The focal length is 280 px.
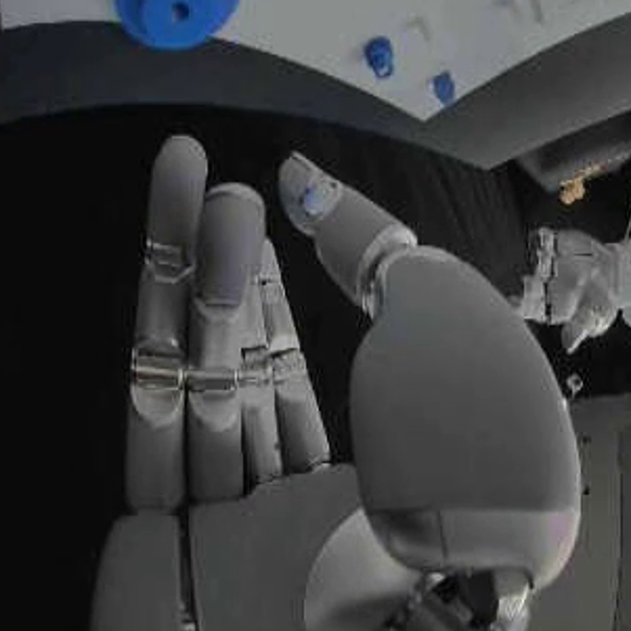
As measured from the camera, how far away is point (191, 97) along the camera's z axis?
180 mm

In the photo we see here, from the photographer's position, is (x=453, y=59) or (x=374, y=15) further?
(x=453, y=59)

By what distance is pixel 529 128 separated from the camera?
0.41 metres

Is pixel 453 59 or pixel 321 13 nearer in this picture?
pixel 321 13

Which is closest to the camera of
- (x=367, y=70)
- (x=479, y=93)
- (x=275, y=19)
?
(x=275, y=19)

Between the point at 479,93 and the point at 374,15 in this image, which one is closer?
the point at 374,15

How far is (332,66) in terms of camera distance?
188 millimetres

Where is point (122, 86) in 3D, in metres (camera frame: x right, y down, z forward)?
(-0.130, -0.120, 0.141)

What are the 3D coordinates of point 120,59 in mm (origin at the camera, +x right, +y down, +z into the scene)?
(-121, -122, 122)

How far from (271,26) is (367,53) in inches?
3.17

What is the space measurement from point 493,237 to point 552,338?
1.36 metres

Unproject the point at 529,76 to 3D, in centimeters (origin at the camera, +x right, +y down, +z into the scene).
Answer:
(26.7, -24.2, 24.3)

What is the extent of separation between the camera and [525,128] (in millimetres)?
406

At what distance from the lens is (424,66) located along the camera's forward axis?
208mm

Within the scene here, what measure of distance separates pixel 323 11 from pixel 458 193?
4.655 ft

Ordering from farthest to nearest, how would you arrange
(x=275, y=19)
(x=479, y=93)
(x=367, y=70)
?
(x=479, y=93)
(x=367, y=70)
(x=275, y=19)

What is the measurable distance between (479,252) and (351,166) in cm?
93.0

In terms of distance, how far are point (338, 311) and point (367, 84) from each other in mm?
605

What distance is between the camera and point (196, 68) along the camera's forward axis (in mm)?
157

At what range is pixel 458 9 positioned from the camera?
144 mm

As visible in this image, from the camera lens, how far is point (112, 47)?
11.1cm

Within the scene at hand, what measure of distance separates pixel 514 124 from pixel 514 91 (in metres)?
0.14

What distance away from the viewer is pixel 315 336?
2.479ft
